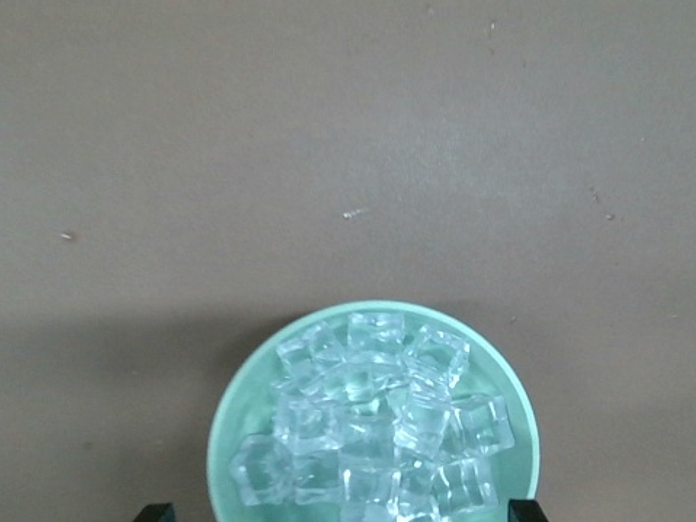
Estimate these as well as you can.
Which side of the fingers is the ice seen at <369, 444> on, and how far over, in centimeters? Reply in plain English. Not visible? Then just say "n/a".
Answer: That's 0.7 cm to the right.
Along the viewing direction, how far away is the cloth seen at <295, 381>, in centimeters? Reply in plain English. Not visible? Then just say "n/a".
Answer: n/a
